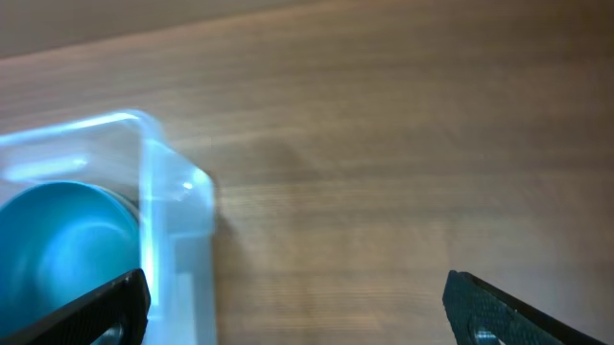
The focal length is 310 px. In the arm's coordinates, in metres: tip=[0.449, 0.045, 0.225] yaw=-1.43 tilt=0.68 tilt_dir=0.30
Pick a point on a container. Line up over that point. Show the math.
Container: pixel (106, 151)
Spot straight below the gripper: (333, 258)
Offset right in the picture ≈ -0.201 m
Offset up in the picture ≈ 0.094 m
Picture right, in the arm's axes = (cos(yaw), sin(yaw)) = (cos(-1.43), sin(-1.43)) = (0.140, -0.990)
Picture up, in the arm's axes = (-sin(yaw), cos(yaw)) = (0.990, 0.140)
Move = offset right × picture right + offset up × picture up = -0.201 × (0.140, -0.990) + 0.094 × (0.990, 0.140) = (0.065, 0.212) m
New position = tip + move = (0.449, 0.045) + (0.065, 0.212) = (0.514, 0.257) m
Length of the move = √(0.065² + 0.212²) = 0.222 m
Lined up before the move (within 0.02 m)? 0.222 ≥ 0.02, so no
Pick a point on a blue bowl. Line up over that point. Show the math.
Blue bowl: pixel (69, 229)
Spot straight below the gripper: (333, 258)
Offset right in the picture ≈ -0.286 m
Offset up in the picture ≈ 0.027 m
Picture right, in the arm's axes = (cos(yaw), sin(yaw)) = (cos(-1.43), sin(-1.43)) = (0.140, -0.990)
Picture up, in the arm's axes = (-sin(yaw), cos(yaw)) = (0.990, 0.140)
Move = offset right × picture right + offset up × picture up = -0.286 × (0.140, -0.990) + 0.027 × (0.990, 0.140) = (-0.013, 0.287) m
New position = tip + move = (0.449, 0.045) + (-0.013, 0.287) = (0.436, 0.332) m
Length of the move = √((-0.013)² + 0.287²) = 0.287 m
Lined up before the move (within 0.02 m)? 0.287 ≥ 0.02, so no
